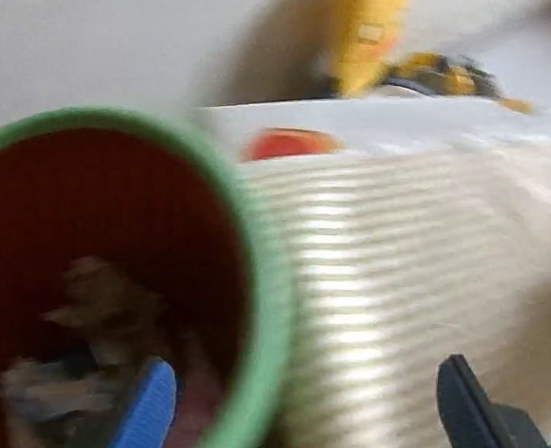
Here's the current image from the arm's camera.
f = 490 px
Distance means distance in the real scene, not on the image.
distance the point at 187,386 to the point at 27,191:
183 millimeters
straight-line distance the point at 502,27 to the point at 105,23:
1334 millimeters
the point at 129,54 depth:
525 millimeters
